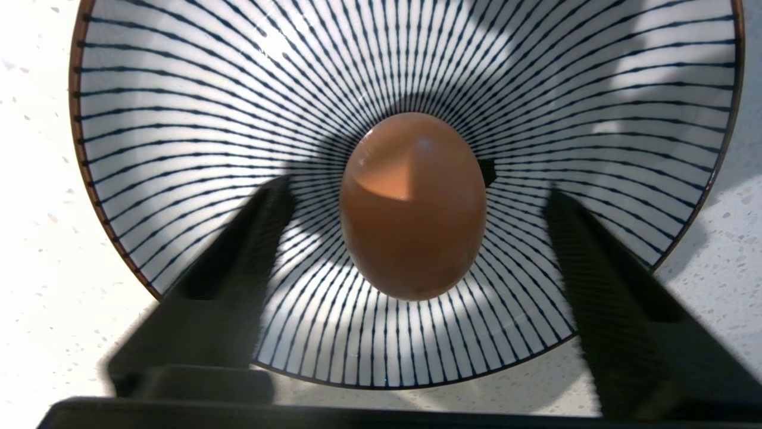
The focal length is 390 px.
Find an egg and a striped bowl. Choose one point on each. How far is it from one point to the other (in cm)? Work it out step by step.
Egg: pixel (412, 205), depth ≈ 9.7 cm
Striped bowl: pixel (178, 89), depth ≈ 10.8 cm
Difference across the image ≈ 7.3 cm
Depth difference = 10.8 − 9.7 = 1.1 cm
Distance = √(difference across the image² + depth difference²) = √(7.3² + 1.1²) = 7.4 cm
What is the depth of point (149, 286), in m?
0.123
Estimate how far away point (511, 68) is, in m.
0.114
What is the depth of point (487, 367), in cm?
16.0
